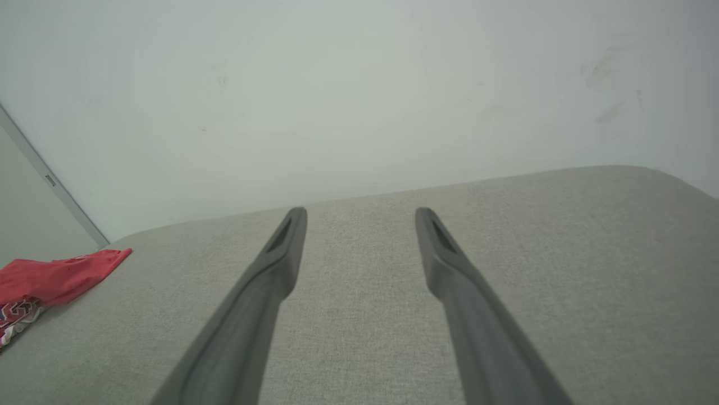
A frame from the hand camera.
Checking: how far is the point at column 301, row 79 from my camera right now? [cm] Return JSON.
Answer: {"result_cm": 56.2}
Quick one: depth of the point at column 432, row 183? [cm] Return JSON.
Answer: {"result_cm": 63.3}
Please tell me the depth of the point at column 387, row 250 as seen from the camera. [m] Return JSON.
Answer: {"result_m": 0.336}
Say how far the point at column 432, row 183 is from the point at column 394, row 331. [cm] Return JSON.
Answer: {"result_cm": 44.0}
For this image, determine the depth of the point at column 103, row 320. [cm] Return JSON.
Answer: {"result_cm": 35.2}
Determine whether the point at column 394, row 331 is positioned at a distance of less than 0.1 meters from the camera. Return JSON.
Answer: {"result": false}
